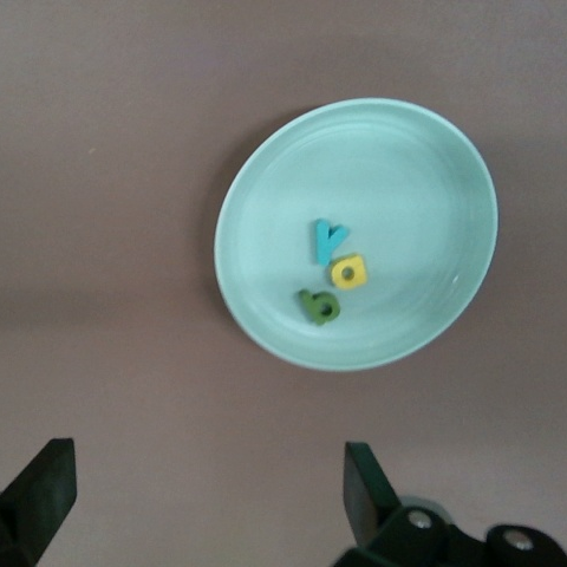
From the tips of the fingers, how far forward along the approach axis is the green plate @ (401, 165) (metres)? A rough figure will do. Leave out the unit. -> 0.16
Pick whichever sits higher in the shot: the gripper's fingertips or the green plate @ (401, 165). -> the green plate @ (401, 165)
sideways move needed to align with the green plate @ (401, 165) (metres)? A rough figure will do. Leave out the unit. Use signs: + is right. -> 0.12
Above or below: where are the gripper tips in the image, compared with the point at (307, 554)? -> above
